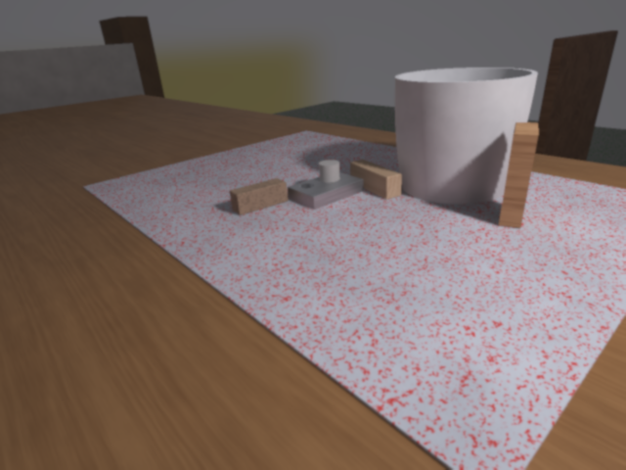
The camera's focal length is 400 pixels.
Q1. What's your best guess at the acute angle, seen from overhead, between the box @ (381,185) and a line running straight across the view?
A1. 62 degrees.

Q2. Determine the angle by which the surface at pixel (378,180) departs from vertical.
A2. 1 degree.

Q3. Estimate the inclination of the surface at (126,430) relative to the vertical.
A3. 90 degrees.

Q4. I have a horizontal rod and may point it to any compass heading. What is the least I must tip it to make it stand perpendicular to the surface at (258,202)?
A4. 0 degrees.

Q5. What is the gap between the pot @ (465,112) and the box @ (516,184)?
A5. 10 millimetres.

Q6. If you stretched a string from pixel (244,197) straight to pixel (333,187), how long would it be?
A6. 98 millimetres.

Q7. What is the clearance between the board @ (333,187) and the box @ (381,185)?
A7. 5 millimetres.

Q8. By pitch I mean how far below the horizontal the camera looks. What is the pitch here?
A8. 26 degrees.

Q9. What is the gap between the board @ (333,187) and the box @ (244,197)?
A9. 5 millimetres.

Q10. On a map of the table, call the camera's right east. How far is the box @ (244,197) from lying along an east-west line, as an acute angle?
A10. 34 degrees.

